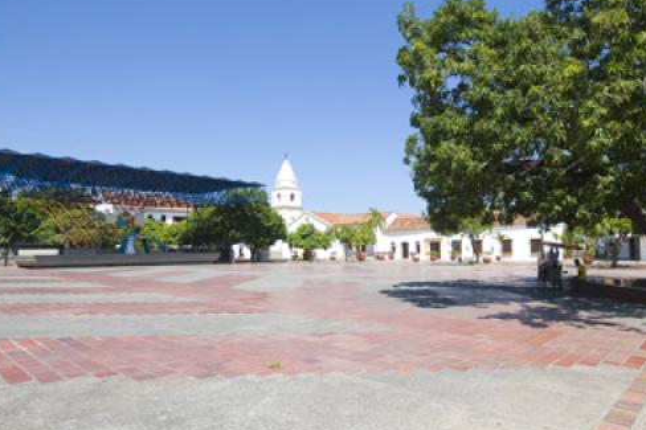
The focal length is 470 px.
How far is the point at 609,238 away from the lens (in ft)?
128

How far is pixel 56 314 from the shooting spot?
423 inches

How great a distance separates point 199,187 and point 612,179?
1239 inches

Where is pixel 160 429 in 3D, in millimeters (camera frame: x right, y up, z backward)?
(-1304, -1775, -4099)

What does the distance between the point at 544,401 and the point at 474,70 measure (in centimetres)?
821

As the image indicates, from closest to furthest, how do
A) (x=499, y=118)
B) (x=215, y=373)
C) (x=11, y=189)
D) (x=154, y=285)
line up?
(x=215, y=373) → (x=499, y=118) → (x=154, y=285) → (x=11, y=189)

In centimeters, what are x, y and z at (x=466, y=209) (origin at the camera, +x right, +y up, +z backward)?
(381, 14, -1202)

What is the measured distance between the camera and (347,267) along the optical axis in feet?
108

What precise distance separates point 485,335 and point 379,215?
54951 mm

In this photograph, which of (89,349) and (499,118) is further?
(499,118)

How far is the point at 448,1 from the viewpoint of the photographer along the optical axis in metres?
12.2

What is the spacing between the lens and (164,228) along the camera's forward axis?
2303 inches

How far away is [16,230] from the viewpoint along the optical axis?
140 ft

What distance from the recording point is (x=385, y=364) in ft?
19.8

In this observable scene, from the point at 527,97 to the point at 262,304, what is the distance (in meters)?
8.00

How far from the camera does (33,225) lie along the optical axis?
143ft

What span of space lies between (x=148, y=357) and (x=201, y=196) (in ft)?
111

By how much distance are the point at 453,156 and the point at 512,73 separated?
88.5 inches

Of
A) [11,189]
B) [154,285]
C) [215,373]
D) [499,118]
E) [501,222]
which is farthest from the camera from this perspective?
[11,189]

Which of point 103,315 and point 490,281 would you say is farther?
point 490,281

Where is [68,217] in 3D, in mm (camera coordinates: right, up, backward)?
(-19523, -261, -40306)

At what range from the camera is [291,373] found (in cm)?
570
